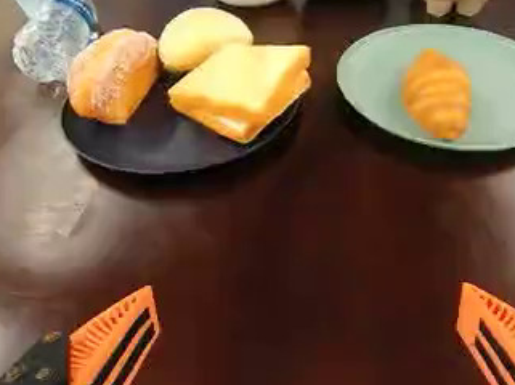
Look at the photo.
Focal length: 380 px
**Question:** With scissors working up from the picture's bottom, which of the croissant or the plastic bottle seen at column 58, row 36 do they reach first?
**Answer:** The croissant

**Question:** In the camera image, which way should you move to go from the plastic bottle seen at column 58, row 36 toward the round bun, right or left?
**Answer:** Right

**Question:** If the wrist rolled 180 degrees so the camera is upside down, would the croissant show up to the right or left of the plastic bottle seen at column 58, row 36?
**Answer:** Left

**Question:** If you read the image row by row starting at the bottom edge, which of the croissant or the round bun comes up first?
**Answer:** The croissant

**Question:** If someone pokes the left side of the croissant from the camera's perspective, does it slide closer or farther with respect to the round bun?
**Answer:** Farther

